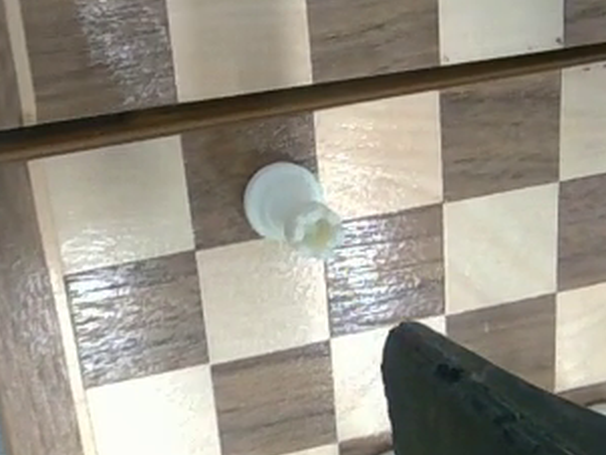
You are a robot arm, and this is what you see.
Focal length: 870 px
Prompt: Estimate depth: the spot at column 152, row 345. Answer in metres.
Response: Around 0.203 metres.

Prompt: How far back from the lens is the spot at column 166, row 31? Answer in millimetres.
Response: 184 millimetres.

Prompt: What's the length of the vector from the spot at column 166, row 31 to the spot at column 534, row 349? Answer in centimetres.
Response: roughly 12.8 centimetres

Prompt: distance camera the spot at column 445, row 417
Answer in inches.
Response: Approximately 4.7 inches.

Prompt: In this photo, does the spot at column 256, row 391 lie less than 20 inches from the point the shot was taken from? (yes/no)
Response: Yes

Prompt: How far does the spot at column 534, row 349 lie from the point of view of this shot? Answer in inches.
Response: Roughly 9.4 inches.

